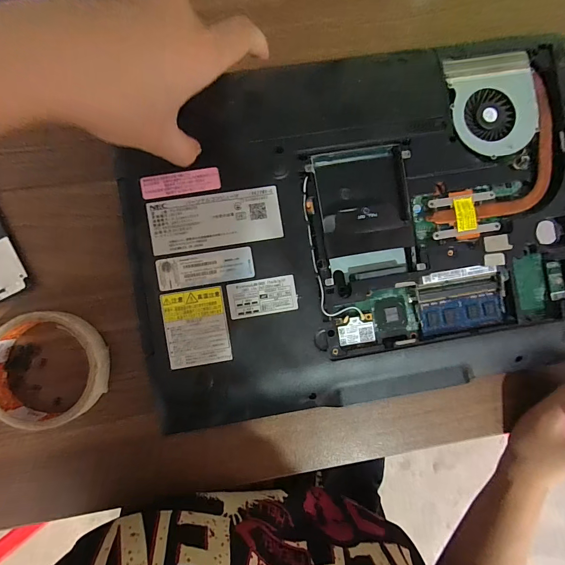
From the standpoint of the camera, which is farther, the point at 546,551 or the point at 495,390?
the point at 546,551

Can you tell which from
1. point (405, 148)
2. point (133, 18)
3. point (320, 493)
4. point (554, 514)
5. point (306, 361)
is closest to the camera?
point (133, 18)

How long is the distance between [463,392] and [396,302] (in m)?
0.108

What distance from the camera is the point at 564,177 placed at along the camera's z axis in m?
0.276

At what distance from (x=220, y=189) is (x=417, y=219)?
0.523 feet

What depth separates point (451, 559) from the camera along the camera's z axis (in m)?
0.309

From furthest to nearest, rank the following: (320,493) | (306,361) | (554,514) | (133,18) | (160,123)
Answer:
(554,514) > (320,493) > (306,361) > (160,123) > (133,18)

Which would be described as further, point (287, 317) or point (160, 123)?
point (287, 317)

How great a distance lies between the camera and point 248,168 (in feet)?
0.828

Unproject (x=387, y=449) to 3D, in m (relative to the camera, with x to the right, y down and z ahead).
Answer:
(0.092, 0.146, 0.278)

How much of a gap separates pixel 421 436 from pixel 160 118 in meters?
0.307

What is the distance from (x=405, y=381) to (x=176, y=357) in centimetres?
17.6

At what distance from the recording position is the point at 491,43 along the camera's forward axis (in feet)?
0.923

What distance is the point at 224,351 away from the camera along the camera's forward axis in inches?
9.37

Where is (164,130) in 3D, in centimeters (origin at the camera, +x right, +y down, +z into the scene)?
(-6.5, -8.3, 18.6)

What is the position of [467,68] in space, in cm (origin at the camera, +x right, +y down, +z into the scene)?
(14.6, -16.9, 27.7)

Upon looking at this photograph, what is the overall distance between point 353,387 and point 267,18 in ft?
1.025

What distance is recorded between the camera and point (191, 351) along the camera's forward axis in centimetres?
23.6

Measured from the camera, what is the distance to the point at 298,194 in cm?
25.7

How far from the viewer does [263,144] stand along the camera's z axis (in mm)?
255

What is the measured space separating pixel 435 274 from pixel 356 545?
21.9cm

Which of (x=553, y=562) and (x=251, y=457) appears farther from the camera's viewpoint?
(x=553, y=562)

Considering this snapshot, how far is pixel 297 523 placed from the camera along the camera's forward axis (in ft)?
0.802
